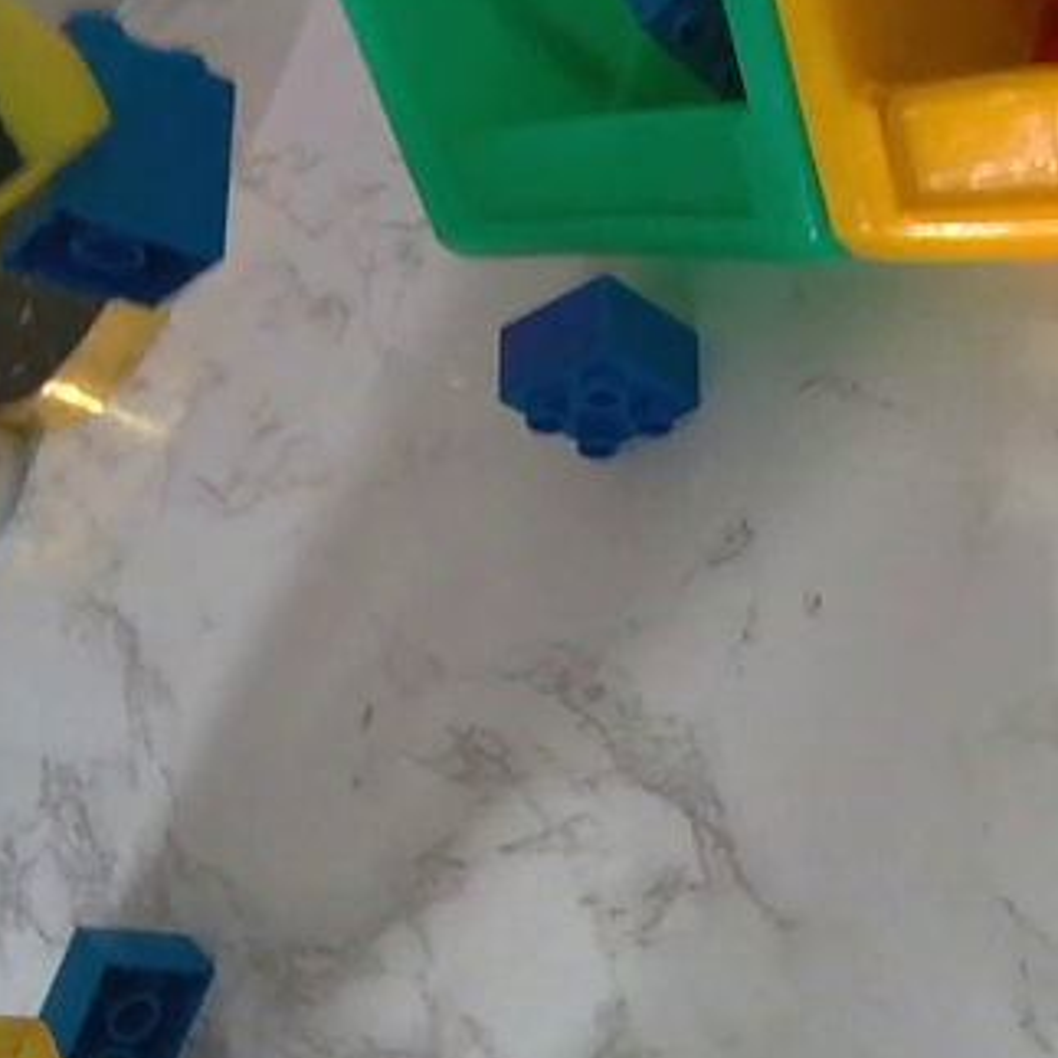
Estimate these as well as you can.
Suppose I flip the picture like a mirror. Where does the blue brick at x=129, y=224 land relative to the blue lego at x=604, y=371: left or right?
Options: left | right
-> right
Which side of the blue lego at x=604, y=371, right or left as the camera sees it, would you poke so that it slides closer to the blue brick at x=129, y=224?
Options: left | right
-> right
